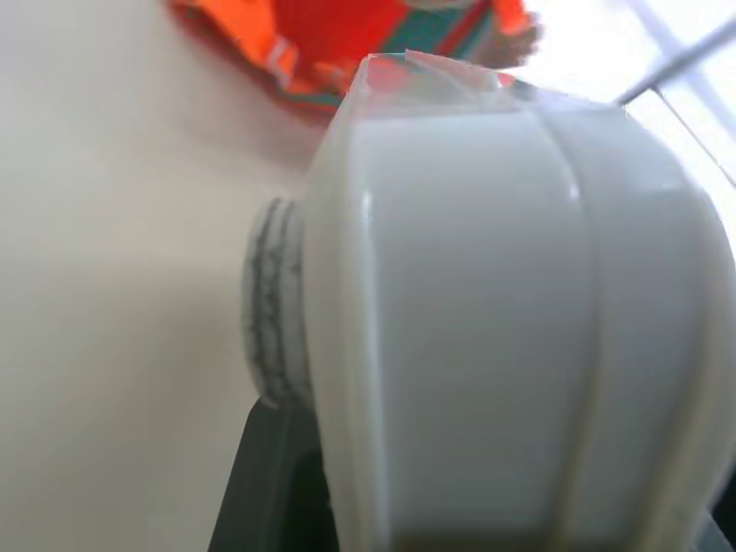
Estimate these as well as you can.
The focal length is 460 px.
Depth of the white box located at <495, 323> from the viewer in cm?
Roughly 5.7 cm.
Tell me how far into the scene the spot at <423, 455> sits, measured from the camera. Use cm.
Roughly 5.7 cm.
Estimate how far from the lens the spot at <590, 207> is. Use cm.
Roughly 5.8 cm.
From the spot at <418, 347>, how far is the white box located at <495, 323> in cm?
Roughly 1.0 cm.
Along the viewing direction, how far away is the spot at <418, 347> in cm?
Roughly 5.7 cm.
